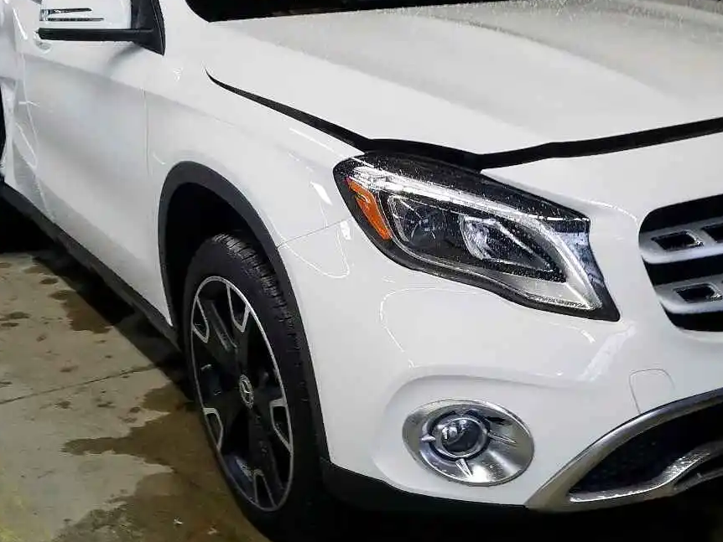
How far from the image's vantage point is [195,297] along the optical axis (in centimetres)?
235

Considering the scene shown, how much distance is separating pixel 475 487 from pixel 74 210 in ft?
6.16

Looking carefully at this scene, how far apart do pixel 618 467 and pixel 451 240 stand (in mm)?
462

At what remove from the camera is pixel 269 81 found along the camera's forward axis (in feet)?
6.83

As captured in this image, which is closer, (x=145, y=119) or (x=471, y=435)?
(x=471, y=435)

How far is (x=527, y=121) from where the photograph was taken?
1.75 m

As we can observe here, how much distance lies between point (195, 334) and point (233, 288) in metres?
0.33

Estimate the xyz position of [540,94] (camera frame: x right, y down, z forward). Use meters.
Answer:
(0.32, -0.32, 1.86)

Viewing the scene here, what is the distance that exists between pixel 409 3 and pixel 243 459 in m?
1.19

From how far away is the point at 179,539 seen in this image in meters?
2.38

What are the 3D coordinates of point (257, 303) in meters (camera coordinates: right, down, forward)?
(-0.20, 0.06, 2.05)

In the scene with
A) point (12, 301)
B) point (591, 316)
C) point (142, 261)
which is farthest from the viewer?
point (12, 301)

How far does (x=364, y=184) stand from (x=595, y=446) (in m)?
0.58

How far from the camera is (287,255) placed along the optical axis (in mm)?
1917

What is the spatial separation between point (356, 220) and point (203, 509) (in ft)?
3.40

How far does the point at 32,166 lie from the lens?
3.60 meters

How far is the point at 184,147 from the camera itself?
7.52 feet

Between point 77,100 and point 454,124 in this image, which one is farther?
point 77,100

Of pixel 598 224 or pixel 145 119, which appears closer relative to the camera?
pixel 598 224

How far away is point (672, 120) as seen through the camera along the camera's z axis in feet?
5.88

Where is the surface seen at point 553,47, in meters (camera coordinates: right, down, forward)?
(0.40, -0.46, 2.13)

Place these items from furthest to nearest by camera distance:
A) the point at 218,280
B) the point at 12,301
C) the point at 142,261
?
the point at 12,301 → the point at 142,261 → the point at 218,280

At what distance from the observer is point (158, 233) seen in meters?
2.50
